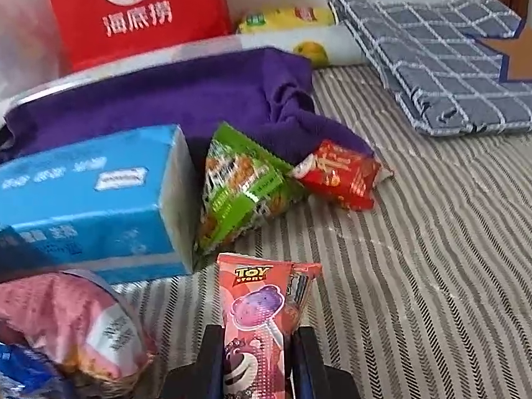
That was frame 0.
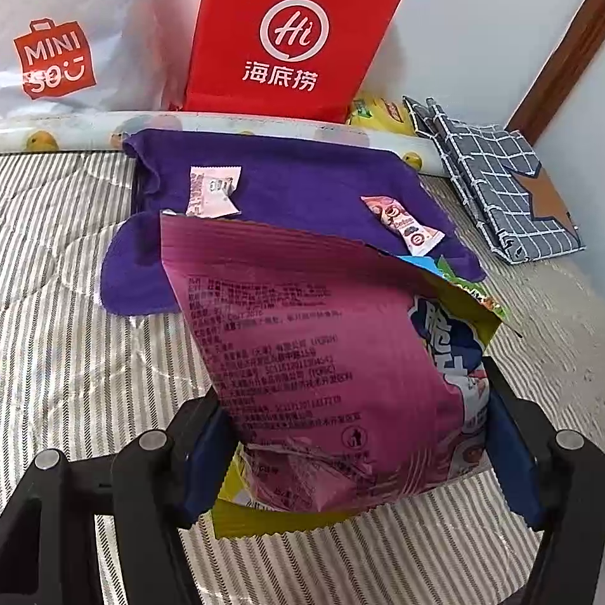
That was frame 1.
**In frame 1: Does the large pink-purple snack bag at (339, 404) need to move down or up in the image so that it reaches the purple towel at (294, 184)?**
Up

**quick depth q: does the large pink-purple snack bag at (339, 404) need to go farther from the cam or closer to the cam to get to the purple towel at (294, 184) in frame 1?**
Farther

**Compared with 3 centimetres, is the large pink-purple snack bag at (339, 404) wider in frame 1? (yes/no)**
Yes

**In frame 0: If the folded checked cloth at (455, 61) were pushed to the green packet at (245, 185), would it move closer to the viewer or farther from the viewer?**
Closer

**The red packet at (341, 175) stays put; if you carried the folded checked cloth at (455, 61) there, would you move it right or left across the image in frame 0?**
Left

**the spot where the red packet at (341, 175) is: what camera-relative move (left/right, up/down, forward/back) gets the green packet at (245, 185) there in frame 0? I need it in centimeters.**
6 centimetres right, 1 centimetre up, 3 centimetres forward

